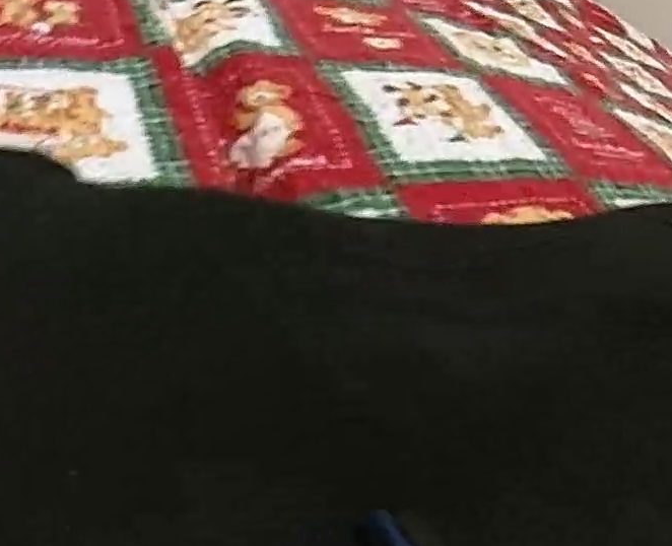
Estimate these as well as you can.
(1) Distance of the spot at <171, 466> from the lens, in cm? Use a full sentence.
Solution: Measured from the camera, the spot at <171, 466> is 10.3 cm away.
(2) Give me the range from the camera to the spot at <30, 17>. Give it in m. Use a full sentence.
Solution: Seen from the camera, the spot at <30, 17> lies at a depth of 0.242 m.
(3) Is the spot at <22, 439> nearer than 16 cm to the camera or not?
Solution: yes
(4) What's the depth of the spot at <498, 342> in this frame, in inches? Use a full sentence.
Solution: The depth of the spot at <498, 342> is 5.9 in.
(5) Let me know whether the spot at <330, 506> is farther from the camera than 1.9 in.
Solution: yes
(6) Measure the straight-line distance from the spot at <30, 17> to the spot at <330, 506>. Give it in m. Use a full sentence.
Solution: The distance from the spot at <30, 17> to the spot at <330, 506> is 0.247 m.
